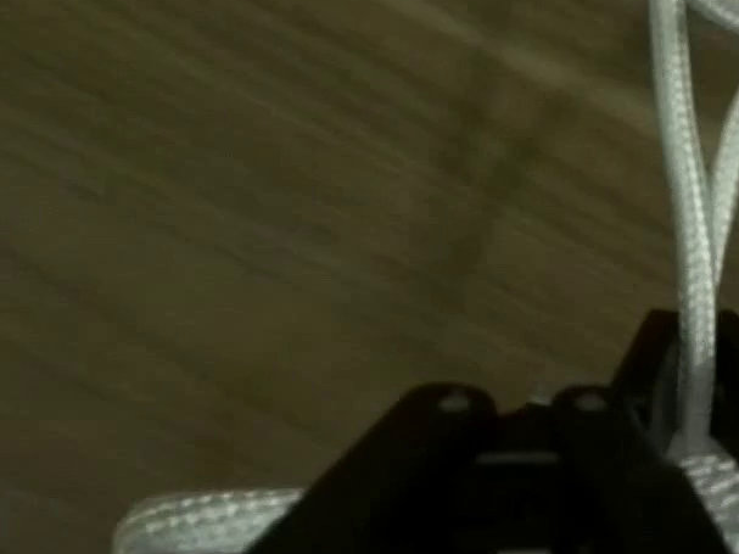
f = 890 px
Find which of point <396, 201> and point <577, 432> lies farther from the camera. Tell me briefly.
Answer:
The more distant is point <396, 201>.
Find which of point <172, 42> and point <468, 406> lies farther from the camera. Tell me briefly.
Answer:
The more distant is point <172, 42>.
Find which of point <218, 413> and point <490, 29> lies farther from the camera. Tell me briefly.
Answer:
The more distant is point <218, 413>.
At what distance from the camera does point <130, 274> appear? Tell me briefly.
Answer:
Its depth is about 24.6 cm.
